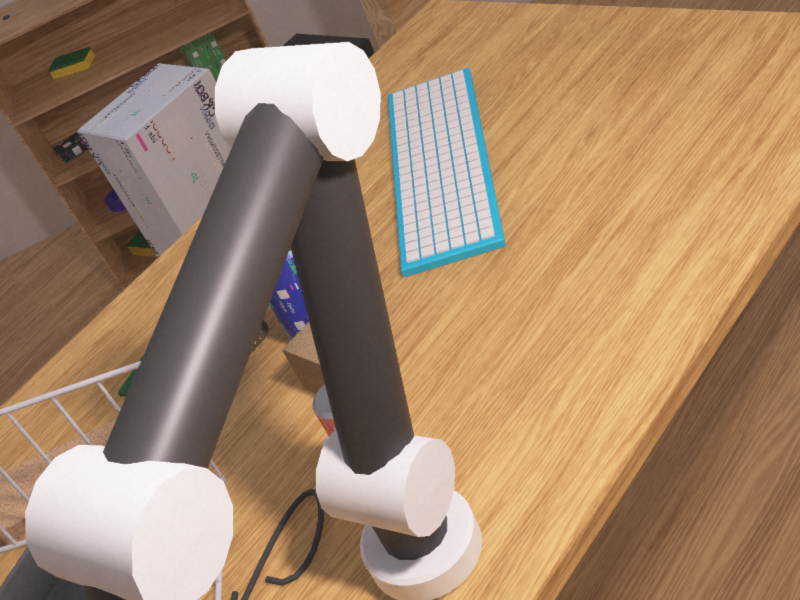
**Is distance camera to the point at (189, 78) smaller than 1 m? True or false?**
False.

**ok so the point at (122, 108) and the keyboard at (441, 175), which one is further away from the camera in this shot
Tell me briefly.**
The point at (122, 108).

**Is the distance from the camera to the point at (136, 319) greater than the distance to the point at (39, 240)? True or false?**
False.

**depth from camera for the point at (321, 38)
Measure in metres. Tell me briefly.**
2.99 m.

**In this picture, how far from the camera is the point at (422, 227)? Measure in metres. Tell me briefly.**
It's 1.35 m away.

**The point at (12, 458) is how far from the camera? Measure in metres. Tell me briefly.**
1.31 m or so.

**How far apart are the keyboard at (441, 175) and the point at (136, 319) in real space, point to point? Measure in metres. Tell me briefly.**
Approximately 0.45 m.

